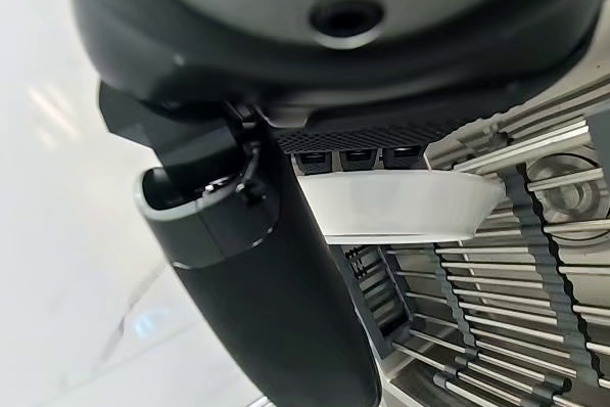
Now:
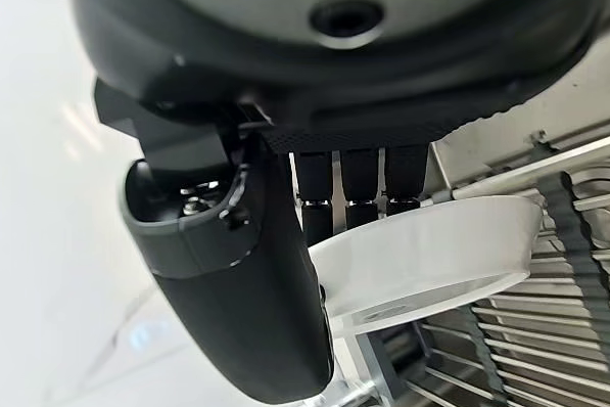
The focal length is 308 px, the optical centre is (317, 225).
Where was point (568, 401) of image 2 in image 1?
[527, 350]
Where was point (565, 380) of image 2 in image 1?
[524, 334]
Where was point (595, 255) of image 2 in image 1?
[545, 228]
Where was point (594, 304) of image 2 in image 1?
[545, 269]
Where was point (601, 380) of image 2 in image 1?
[553, 332]
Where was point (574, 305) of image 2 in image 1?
[529, 270]
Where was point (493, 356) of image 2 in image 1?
[466, 316]
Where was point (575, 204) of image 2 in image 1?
[528, 185]
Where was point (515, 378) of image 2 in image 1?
[484, 334]
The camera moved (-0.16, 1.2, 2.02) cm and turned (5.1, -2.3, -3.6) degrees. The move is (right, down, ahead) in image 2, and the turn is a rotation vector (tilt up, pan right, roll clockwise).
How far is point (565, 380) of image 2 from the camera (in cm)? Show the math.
Same point in image 1: (524, 334)
Lens distortion: small
Corrected for the turn = (524, 334) rotated by (-5.1, 2.3, 3.6) degrees = (542, 384)
Parallax in x = 542 - 565 = -23 px
Pixels from centre = 542 - 317 = 225 px
Depth = (focal length × move right - pixels from centre × move ahead) / parallax = (308 × (-0.16) - 225 × 2.02) / (-23) = (-49.28 - 454.5) / (-23) = -503.78 / (-23) = 21.9 cm
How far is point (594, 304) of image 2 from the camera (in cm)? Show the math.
Same point in image 1: (545, 269)
Lens distortion: small
Corrected for the turn = (545, 269) rotated by (-5.1, 2.3, 3.6) degrees = (565, 315)
Parallax in x = 565 - 594 = -29 px
Pixels from centre = 565 - 317 = 248 px
Depth = (focal length × move right - pixels from centre × move ahead) / parallax = (308 × (-0.16) - 248 × 2.02) / (-29) = (-49.28 - 500.96) / (-29) = -550.24 / (-29) = 19.0 cm
